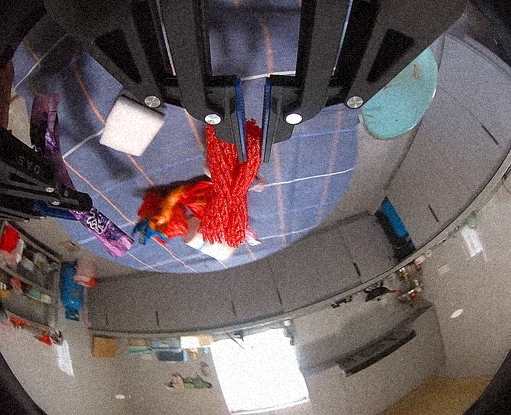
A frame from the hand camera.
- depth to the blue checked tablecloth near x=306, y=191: 1.2 feet
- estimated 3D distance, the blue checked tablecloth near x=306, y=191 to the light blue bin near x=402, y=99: 1.0 feet
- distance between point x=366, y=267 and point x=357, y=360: 3.5 feet
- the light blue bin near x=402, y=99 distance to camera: 0.9 feet
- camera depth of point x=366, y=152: 4.0 feet
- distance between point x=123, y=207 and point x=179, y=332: 6.0 feet
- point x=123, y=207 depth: 0.9 feet
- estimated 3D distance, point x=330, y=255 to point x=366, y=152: 3.5 feet
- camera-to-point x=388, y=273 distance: 5.2 feet
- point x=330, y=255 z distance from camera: 6.0 feet
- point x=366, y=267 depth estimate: 5.5 feet
